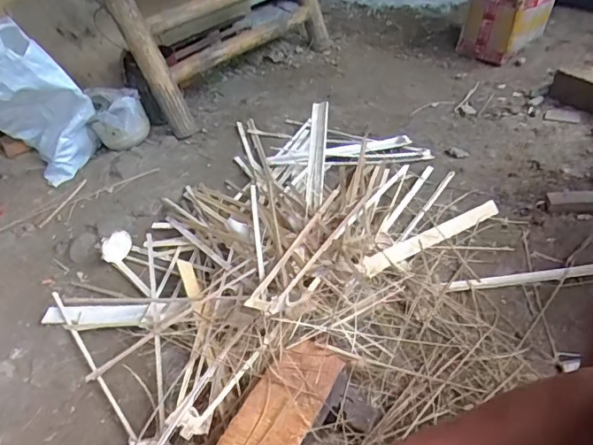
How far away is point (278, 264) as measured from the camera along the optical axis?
941 mm

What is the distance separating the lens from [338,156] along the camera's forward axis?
154.1 centimetres

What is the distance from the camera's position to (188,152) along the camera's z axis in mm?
1567

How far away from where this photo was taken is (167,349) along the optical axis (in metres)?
0.966

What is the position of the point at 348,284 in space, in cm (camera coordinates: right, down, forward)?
(9.8, 11.8, 95.5)

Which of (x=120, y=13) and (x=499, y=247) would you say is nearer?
(x=499, y=247)

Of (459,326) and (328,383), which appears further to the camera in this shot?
(459,326)

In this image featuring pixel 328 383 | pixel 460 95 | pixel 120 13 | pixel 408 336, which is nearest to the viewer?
pixel 328 383

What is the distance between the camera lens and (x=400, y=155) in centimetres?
156.1

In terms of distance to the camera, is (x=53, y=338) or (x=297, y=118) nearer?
(x=53, y=338)

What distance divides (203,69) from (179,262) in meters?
0.963

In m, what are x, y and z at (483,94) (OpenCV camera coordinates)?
(0.710, -0.487, 1.952)

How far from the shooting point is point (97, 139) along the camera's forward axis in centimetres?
160.2

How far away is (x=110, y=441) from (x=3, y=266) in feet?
2.013

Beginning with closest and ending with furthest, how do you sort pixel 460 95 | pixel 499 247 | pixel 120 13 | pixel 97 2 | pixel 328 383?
1. pixel 328 383
2. pixel 499 247
3. pixel 120 13
4. pixel 97 2
5. pixel 460 95

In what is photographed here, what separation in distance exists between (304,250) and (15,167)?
105.4 centimetres

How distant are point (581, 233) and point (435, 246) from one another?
0.402 m

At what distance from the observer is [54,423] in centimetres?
87.0

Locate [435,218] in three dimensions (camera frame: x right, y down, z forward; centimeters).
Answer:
(34.8, -1.1, 127.4)

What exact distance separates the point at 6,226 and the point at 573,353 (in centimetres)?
138.9

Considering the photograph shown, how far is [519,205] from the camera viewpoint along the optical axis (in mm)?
1393

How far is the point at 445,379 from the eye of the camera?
89.6cm

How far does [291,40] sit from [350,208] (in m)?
1.157
